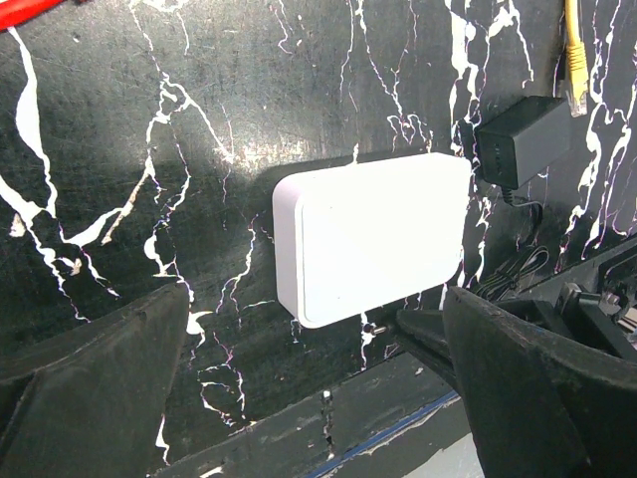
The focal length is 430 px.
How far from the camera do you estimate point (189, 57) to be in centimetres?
15.7

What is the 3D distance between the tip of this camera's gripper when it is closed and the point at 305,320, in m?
0.05

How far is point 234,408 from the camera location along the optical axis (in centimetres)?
22.3

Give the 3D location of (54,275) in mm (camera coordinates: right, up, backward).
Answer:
(-97, -13, -157)

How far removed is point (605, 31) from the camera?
280mm

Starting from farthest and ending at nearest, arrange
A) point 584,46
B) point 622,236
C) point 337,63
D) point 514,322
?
point 622,236, point 584,46, point 337,63, point 514,322

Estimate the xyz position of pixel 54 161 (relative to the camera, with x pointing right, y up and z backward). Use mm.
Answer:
(-90, 26, -146)

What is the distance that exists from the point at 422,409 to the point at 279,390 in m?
0.14

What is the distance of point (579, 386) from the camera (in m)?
0.07

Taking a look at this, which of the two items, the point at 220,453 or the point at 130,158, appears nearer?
the point at 130,158

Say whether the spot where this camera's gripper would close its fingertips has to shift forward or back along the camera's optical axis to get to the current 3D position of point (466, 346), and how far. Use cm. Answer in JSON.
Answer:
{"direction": "back", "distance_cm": 2.2}

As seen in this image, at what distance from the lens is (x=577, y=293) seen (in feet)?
0.74

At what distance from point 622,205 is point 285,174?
1.108 feet

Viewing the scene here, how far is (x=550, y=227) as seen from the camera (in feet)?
1.07

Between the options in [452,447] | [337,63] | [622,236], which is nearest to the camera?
[337,63]

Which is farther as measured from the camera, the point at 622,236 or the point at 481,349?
the point at 622,236

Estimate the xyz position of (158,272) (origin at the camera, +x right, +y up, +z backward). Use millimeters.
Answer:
(-66, -14, -178)

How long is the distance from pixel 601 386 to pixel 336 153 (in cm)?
15.5

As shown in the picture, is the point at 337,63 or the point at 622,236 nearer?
the point at 337,63

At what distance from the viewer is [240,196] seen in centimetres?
18.6

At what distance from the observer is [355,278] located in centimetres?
20.5

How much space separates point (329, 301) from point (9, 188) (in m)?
0.13

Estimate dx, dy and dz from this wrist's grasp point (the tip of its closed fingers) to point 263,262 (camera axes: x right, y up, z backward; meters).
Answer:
(-0.024, 0.008, -0.053)

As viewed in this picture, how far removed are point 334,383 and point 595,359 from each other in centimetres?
19.2

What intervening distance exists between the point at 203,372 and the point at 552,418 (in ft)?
0.54

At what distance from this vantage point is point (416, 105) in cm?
21.8

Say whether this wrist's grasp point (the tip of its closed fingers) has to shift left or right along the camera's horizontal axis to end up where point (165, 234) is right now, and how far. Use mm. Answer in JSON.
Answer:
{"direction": "left", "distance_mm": 60}
